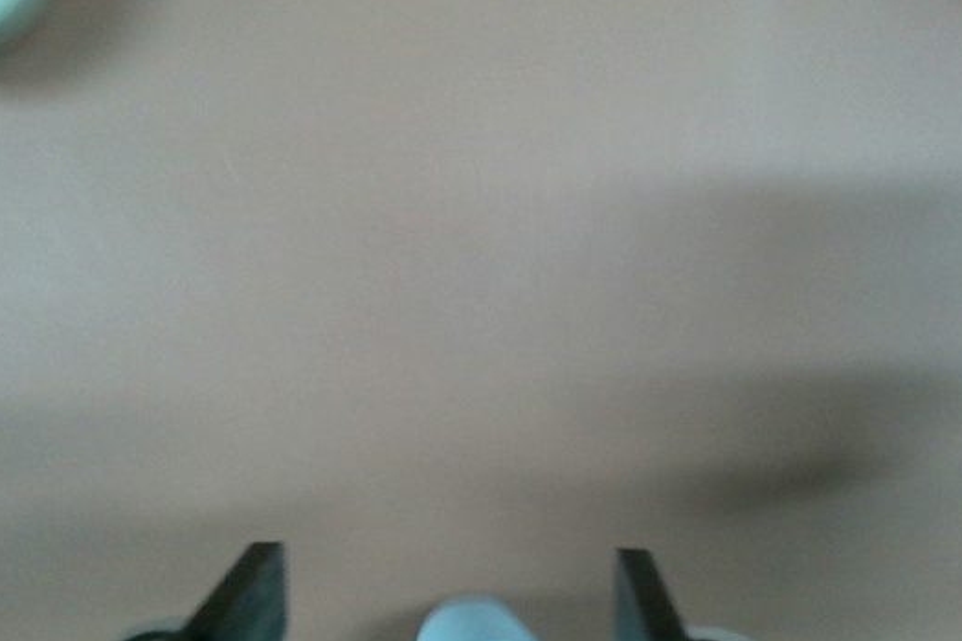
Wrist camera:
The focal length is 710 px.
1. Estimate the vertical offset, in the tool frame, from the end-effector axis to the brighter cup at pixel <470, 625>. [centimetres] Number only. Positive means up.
-9
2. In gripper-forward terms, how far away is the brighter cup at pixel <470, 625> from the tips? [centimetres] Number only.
15
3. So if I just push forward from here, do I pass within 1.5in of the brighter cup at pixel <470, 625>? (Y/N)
N.
